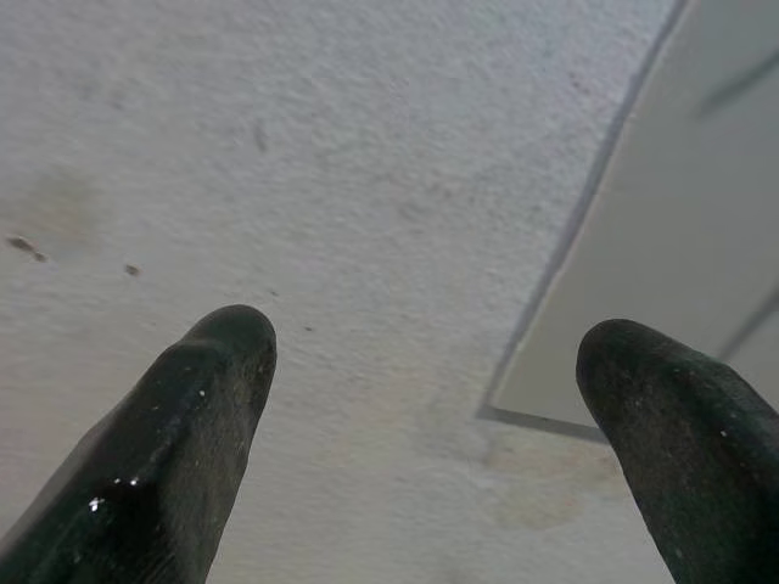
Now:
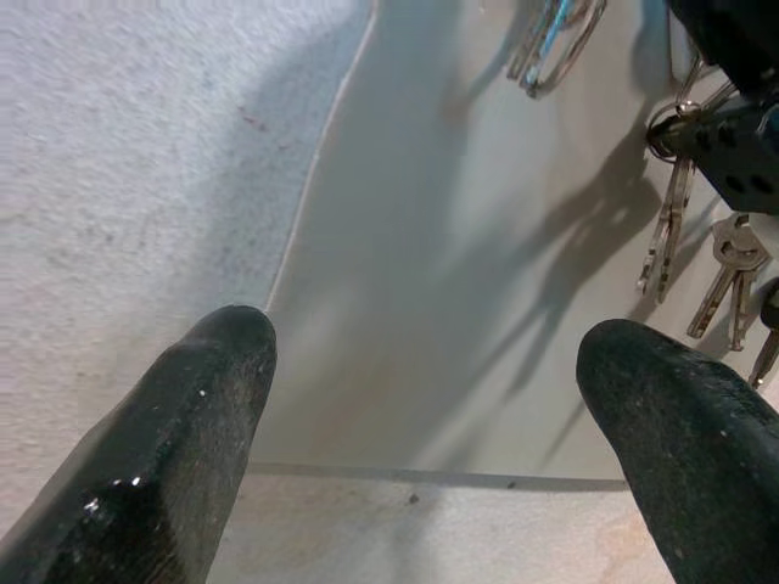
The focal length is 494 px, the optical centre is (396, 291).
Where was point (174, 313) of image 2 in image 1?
[486, 265]
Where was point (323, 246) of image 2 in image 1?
[622, 206]
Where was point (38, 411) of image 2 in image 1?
[369, 347]
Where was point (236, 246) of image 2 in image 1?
[546, 205]
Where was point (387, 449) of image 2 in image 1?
hidden
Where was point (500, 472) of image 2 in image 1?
hidden
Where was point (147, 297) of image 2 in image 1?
[468, 250]
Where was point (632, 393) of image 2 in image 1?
on the gripper
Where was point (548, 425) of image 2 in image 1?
out of view
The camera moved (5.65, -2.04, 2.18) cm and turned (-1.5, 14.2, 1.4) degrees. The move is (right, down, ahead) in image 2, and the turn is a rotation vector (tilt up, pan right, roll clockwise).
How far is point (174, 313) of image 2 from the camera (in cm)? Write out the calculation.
In image 1: (486, 265)
Lens distortion: small
With the camera's turn undone = (486, 265) rotated by (1.5, -14.2, -1.4) degrees = (362, 252)
Parallax in x = 362 - 174 = 188 px
Pixels from centre = 362 - 396 = -34 px
Depth = (focal length × move right - pixels from centre × move ahead) / parallax = (494 × 5.65 - (-34) × 2.18) / 188 = (2791.1 - (-74.12)) / 188 = 2865.22 / 188 = 15.2 cm
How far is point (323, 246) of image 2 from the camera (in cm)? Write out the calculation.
In image 1: (622, 206)
Lens distortion: small
With the camera's turn undone = (622, 206) rotated by (1.5, -14.2, -1.4) degrees = (485, 196)
Parallax in x = 485 - 323 = 162 px
Pixels from centre = 485 - 396 = 89 px
Depth = (focal length × move right - pixels from centre × move ahead) / parallax = (494 × 5.65 - 89 × 2.18) / 162 = (2791.1 - 194.02) / 162 = 2597.08 / 162 = 16.0 cm
